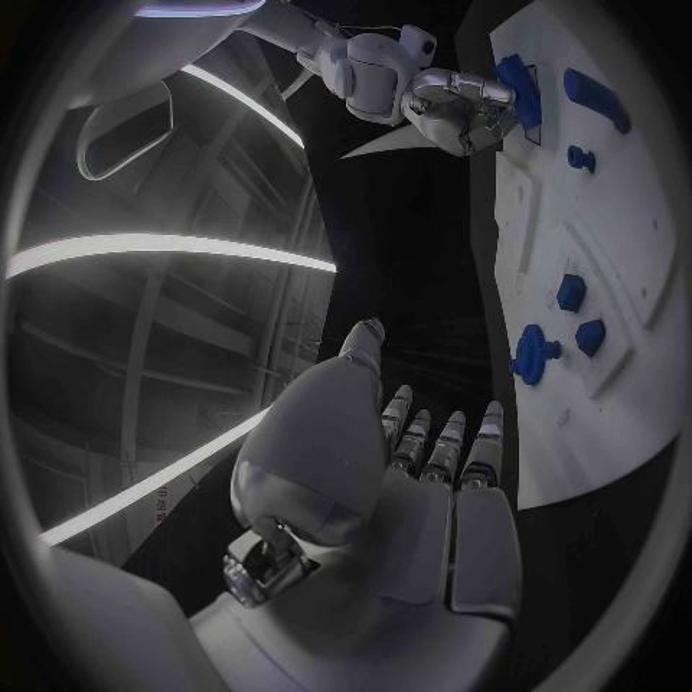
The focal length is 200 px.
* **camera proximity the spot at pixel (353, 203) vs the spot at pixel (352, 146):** spot at pixel (352, 146)
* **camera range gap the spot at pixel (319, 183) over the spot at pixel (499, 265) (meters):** 1.1
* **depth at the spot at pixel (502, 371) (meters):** 0.3
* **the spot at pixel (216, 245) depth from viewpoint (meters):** 1.3
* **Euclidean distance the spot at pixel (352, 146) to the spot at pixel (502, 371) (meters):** 1.4
